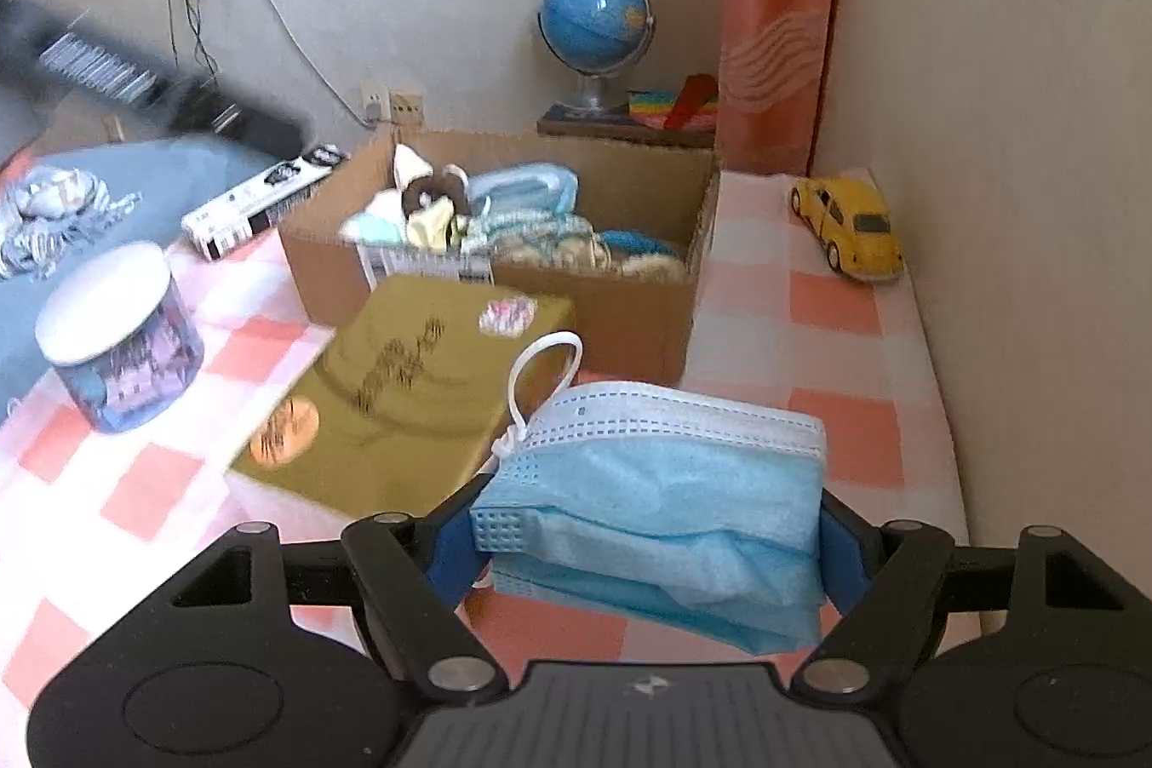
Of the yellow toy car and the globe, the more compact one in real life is the yellow toy car.
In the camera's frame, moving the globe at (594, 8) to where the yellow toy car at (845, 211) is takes 22 centimeters to the right, 49 centimeters down and 58 centimeters back.
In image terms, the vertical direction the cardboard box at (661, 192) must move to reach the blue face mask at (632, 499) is down.
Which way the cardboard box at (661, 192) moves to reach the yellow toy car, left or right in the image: right.
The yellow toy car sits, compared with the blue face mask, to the right in the photo.
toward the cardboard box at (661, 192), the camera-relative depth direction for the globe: closer
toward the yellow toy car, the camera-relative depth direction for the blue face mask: farther
